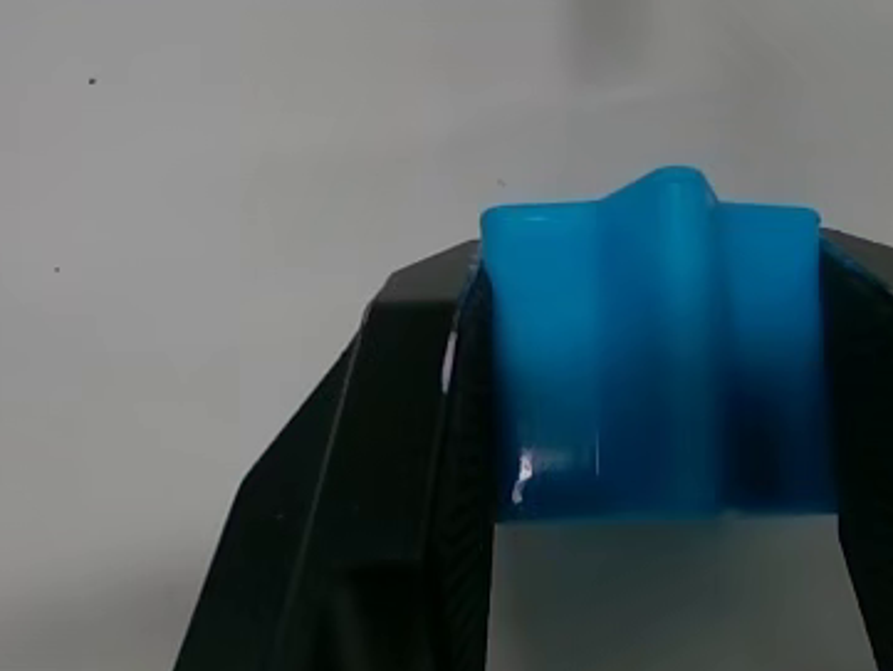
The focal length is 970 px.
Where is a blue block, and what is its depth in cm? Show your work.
Pixel: (659, 303)
Edges: (648, 177), (666, 516)
Size in the image = √((666 - 648)² + (516 - 177)²) = 339 px
True size ≈ 2.9 cm
Depth = focal length · true size / size in the image = 970 · 2.9 / 339 = 8.3 cm
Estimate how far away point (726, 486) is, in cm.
8.0
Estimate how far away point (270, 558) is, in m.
0.060
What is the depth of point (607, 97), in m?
0.117
